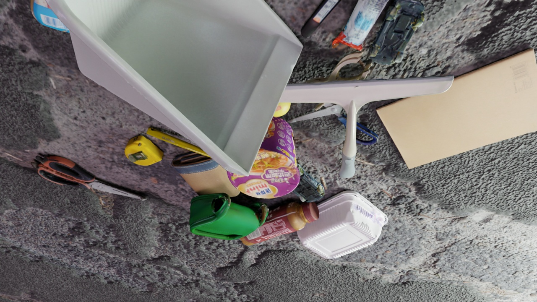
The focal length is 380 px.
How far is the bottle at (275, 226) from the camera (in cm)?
78.4
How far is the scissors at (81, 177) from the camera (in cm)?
76.4
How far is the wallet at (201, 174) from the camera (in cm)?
71.8
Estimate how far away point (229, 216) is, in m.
0.71
